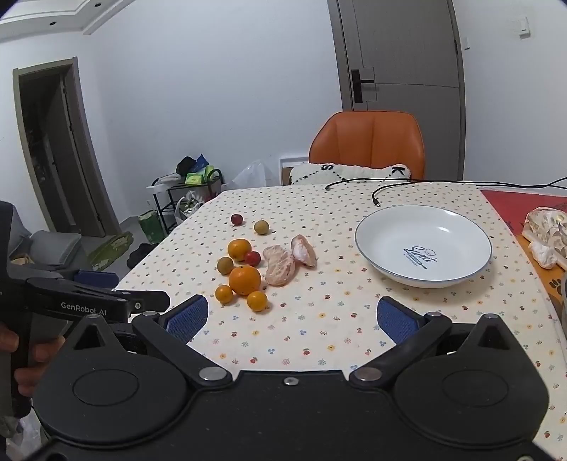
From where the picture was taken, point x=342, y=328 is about 275 millimeters away.
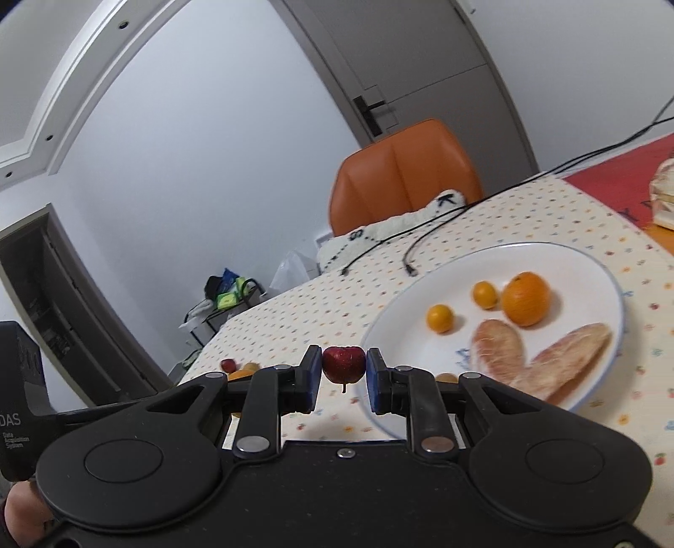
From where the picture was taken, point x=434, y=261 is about 400 millimeters away.
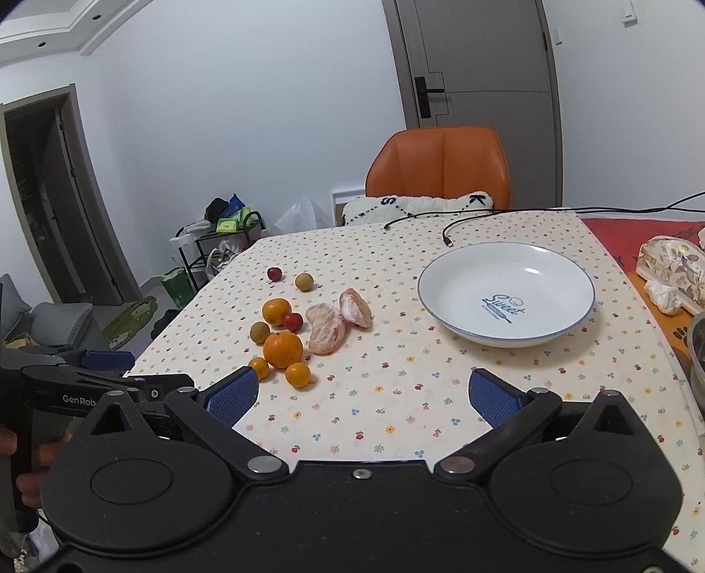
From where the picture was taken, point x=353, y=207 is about 1016 millimeters away.
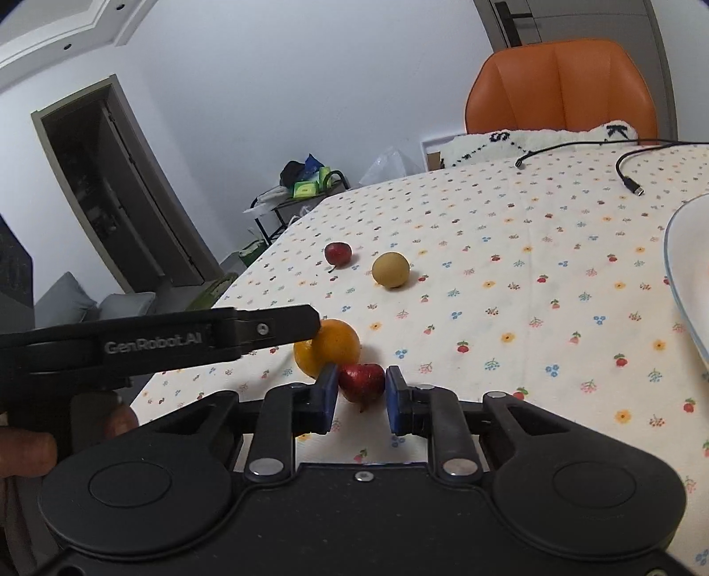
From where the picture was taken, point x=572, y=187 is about 264 millimeters away.
